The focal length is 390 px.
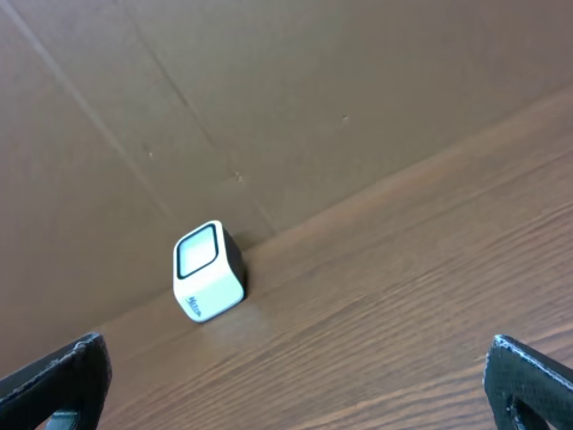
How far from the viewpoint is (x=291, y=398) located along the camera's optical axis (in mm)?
350

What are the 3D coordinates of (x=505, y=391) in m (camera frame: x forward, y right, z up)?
(0.085, 0.049, -0.040)

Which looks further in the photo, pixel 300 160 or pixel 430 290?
pixel 300 160

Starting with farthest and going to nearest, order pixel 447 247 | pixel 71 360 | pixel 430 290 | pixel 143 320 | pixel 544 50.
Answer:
pixel 143 320 → pixel 544 50 → pixel 447 247 → pixel 430 290 → pixel 71 360

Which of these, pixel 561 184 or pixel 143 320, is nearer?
pixel 561 184

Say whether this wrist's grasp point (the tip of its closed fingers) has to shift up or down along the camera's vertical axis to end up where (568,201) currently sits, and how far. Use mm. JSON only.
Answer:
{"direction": "up", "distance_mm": 48}

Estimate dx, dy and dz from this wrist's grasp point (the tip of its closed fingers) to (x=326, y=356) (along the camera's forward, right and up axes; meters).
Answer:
(0.274, 0.036, -0.101)

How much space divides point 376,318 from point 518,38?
0.44m

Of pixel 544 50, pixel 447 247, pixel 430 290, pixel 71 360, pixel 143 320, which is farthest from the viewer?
pixel 143 320

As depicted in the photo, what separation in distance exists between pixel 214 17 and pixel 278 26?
3.56 inches

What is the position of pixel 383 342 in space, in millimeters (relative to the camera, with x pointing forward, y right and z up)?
(344, 87, -114)

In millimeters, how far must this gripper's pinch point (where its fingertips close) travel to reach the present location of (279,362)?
325

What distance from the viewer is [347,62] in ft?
1.80

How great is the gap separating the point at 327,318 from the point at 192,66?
1.327 feet

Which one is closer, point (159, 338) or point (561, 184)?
point (561, 184)

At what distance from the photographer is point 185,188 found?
654mm

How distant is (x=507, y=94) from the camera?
55.2cm

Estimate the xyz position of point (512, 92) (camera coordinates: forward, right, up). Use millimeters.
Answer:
(551, 330, 178)

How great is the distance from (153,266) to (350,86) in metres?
0.48

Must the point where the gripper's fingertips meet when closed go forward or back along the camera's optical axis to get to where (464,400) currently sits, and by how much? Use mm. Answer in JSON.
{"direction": "forward", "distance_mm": 167}

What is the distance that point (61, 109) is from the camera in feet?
2.00

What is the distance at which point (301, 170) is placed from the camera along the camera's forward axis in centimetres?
62.6

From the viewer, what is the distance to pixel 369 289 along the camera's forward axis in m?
0.42

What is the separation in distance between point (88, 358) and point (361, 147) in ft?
1.83

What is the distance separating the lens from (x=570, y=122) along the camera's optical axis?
46.8 centimetres

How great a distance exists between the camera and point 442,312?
0.34 m

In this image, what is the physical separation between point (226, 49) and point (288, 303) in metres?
0.36
